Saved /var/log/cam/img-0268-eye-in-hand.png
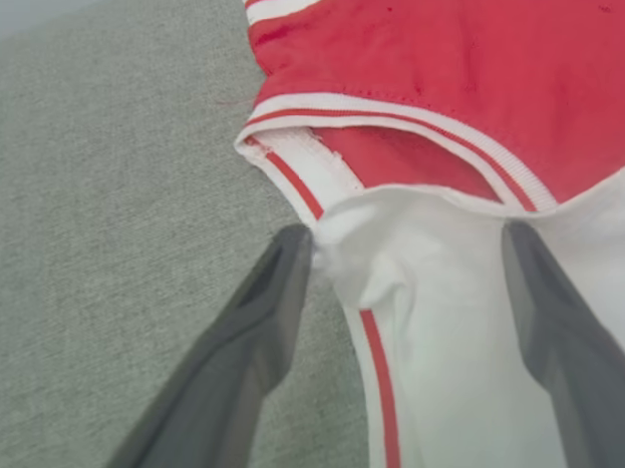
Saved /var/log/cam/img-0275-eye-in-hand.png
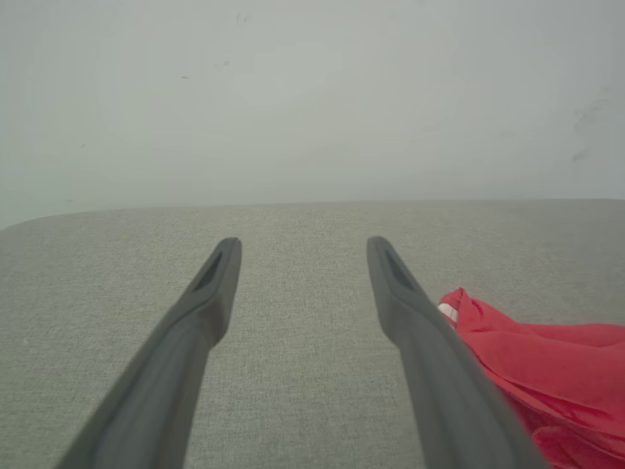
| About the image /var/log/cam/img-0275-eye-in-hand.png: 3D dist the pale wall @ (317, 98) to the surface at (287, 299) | 435 mm |
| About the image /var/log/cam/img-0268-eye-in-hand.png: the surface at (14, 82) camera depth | 279 mm |
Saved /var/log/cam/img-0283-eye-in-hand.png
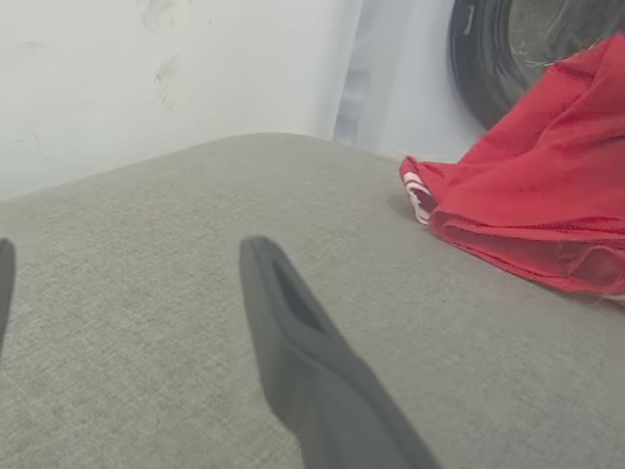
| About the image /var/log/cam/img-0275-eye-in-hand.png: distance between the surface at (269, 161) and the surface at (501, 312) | 495 mm |
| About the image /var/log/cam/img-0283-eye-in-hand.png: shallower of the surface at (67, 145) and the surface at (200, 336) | the surface at (200, 336) |
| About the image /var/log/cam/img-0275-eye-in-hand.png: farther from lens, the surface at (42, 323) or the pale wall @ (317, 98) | the pale wall @ (317, 98) |
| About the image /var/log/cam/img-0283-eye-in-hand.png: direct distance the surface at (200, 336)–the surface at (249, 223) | 134 mm |
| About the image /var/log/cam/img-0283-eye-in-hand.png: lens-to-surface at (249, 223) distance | 378 mm |
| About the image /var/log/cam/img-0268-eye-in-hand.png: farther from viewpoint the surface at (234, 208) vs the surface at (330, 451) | the surface at (234, 208) |
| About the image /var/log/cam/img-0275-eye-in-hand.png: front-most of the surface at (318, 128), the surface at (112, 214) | the surface at (112, 214) |
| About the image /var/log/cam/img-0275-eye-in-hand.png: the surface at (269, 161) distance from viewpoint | 644 mm |
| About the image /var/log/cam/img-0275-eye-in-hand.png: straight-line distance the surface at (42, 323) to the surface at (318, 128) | 513 mm |
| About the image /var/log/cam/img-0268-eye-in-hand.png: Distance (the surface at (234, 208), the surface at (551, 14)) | 144 mm |
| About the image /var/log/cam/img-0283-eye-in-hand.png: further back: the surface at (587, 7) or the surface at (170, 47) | the surface at (587, 7) |
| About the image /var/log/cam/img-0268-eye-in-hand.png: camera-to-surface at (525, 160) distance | 149 mm |
